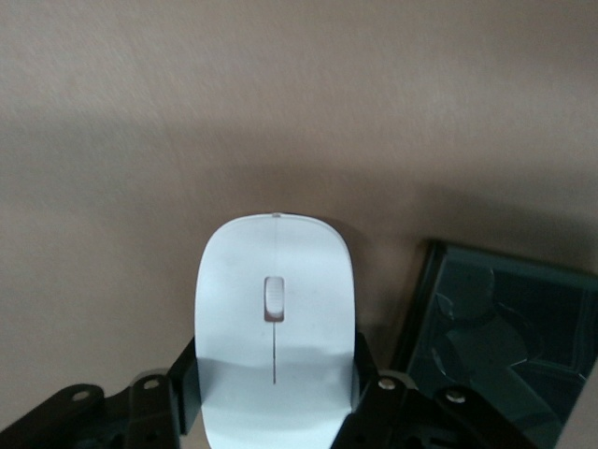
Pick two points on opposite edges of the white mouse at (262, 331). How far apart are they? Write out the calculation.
Actual size ≈ 5.6 cm
Edges: (195, 331), (354, 331)
Apparent size = 354 - 195 = 159 px
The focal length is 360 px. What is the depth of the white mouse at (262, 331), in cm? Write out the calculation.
Distance = focal length · actual size / apparent size = 360 · 5.6 / 159 = 12.7 cm
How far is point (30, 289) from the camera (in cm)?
14.5
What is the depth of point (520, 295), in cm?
13.9
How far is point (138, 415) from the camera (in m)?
0.093
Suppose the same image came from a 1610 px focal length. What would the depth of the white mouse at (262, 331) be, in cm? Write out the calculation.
Distance = focal length · actual size / apparent size = 1610 · 5.6 / 159 = 56.7 cm
